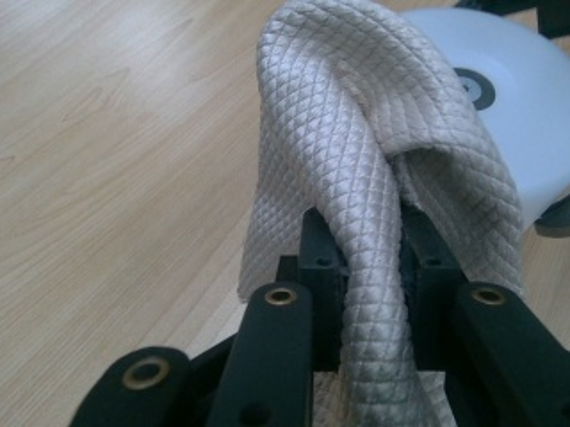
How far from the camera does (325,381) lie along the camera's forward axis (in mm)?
88

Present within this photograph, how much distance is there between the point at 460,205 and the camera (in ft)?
0.297

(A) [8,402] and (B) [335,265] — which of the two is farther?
(A) [8,402]

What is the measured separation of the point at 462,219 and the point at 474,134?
2.1 cm

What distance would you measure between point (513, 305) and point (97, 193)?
0.782ft

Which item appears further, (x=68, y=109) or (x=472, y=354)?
(x=68, y=109)

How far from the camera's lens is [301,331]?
0.062 m

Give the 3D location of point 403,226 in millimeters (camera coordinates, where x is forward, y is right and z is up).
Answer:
(88, 28, -3)

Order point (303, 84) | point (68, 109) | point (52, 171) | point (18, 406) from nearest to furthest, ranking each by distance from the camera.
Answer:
1. point (303, 84)
2. point (18, 406)
3. point (52, 171)
4. point (68, 109)

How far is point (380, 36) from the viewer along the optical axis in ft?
0.293

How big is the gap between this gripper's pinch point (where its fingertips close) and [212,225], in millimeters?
134

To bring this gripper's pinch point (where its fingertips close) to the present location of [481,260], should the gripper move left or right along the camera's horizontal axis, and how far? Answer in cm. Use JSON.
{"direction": "right", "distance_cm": 2.8}

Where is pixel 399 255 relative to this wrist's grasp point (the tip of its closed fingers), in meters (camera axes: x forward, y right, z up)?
(-0.027, 0.004, -0.003)

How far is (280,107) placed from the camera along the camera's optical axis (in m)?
0.101

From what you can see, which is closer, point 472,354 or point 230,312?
point 472,354

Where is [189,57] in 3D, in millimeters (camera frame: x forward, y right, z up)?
(301, -72, 119)

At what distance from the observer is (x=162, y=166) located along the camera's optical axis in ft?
0.828

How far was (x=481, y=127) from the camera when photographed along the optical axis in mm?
85

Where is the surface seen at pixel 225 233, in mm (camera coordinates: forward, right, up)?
(227, -34, -12)

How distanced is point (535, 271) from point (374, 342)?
17.8 cm

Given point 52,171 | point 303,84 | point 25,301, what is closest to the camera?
point 303,84

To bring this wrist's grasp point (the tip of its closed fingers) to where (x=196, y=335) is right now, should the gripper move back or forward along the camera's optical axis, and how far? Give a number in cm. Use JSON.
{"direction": "forward", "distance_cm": 8.9}

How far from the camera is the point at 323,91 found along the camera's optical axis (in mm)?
97

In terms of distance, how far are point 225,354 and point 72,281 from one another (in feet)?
0.585

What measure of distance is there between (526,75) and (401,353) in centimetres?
8.5

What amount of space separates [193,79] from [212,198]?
0.106 m

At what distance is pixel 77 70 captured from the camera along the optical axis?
299 millimetres
